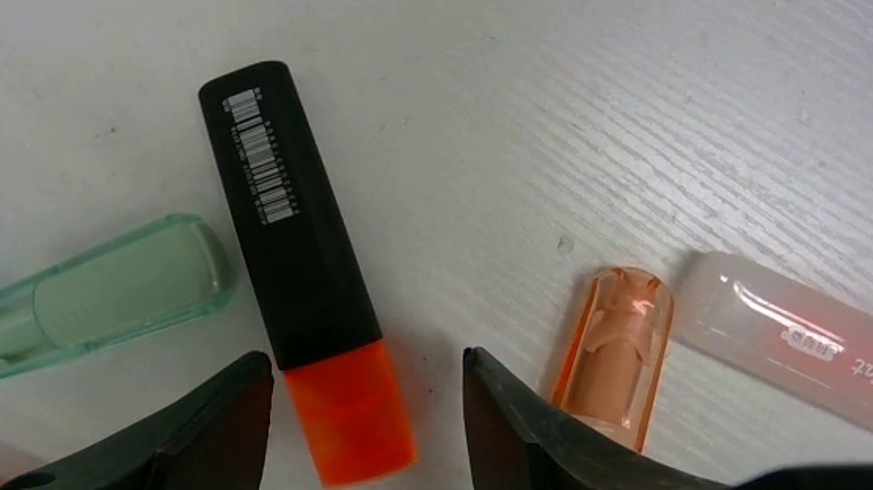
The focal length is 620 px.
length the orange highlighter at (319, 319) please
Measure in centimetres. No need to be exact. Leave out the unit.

10

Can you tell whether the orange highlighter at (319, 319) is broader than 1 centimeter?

Yes

